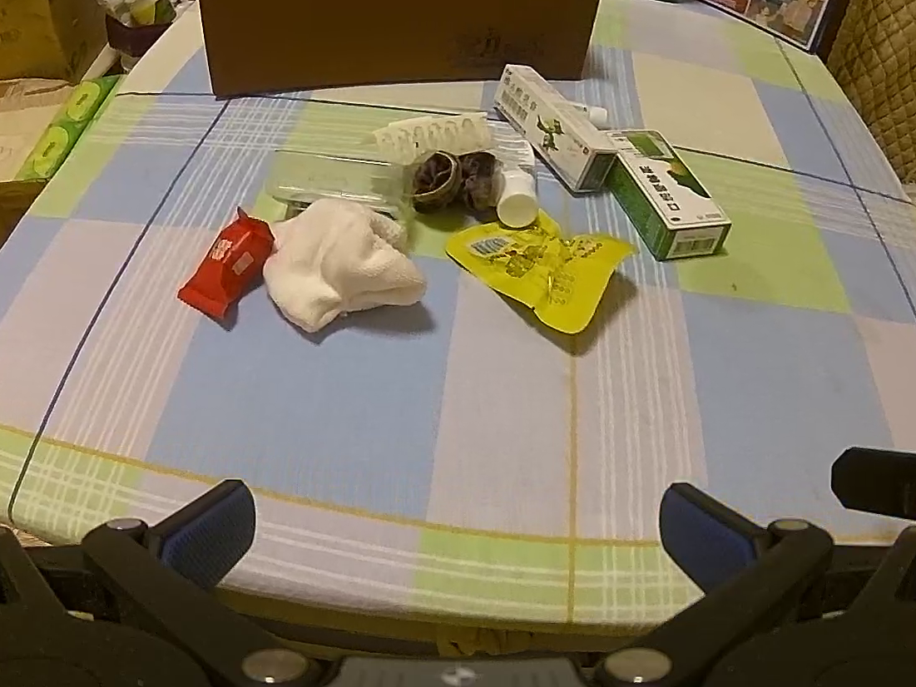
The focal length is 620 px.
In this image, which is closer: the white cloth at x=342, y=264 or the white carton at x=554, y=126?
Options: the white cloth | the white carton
the white cloth
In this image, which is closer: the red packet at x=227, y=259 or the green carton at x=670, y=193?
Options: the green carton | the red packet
the red packet
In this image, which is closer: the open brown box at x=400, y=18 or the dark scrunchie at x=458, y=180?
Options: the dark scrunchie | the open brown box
the dark scrunchie
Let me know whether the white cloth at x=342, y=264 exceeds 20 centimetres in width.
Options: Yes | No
No
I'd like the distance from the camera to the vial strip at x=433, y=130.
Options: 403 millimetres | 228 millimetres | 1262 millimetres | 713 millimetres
403 millimetres
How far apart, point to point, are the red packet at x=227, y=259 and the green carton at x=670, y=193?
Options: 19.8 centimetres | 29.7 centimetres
29.7 centimetres
